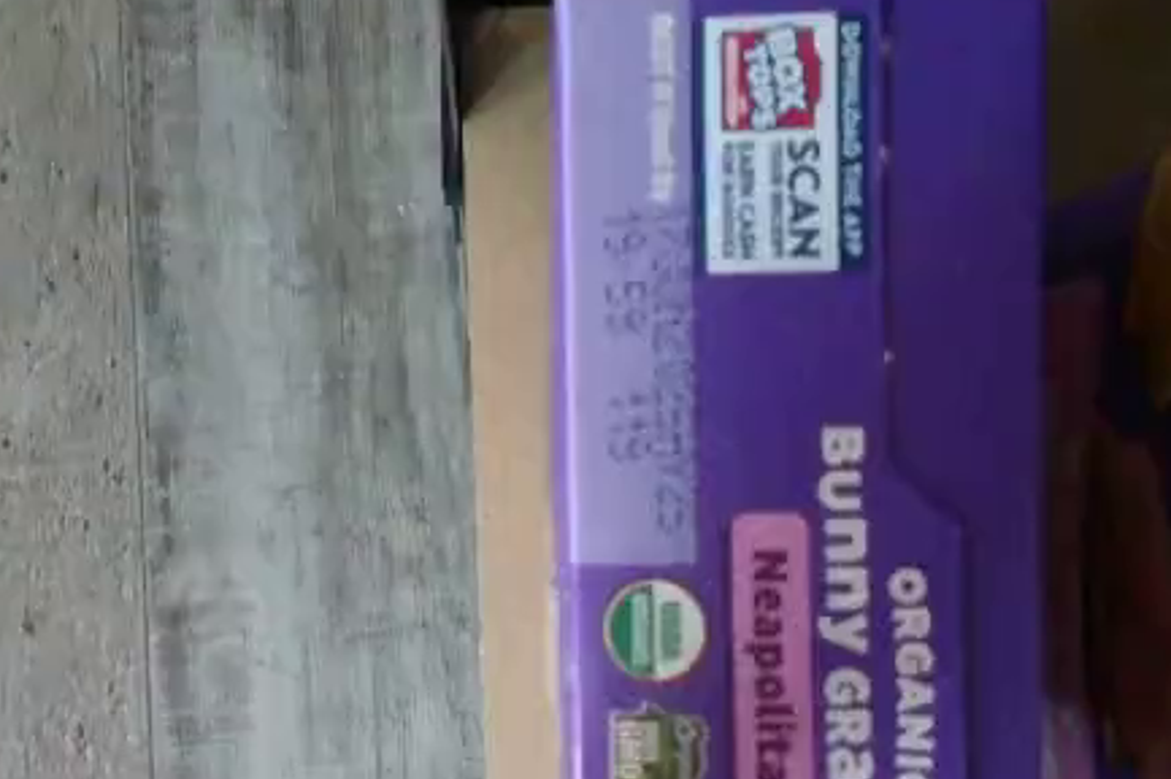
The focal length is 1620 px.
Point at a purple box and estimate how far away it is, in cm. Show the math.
Location: (799, 160)
Edges: (558, 504), (1039, 504)
Size in the image = 1039 - 558 = 481 px
Physical size ≈ 4.5 cm
Depth = focal length * physical size / size in the image = 1620 * 4.5 / 481 = 15.2 cm
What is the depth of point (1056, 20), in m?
0.346
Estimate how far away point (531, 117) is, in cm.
35.9
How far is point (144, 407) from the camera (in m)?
0.431
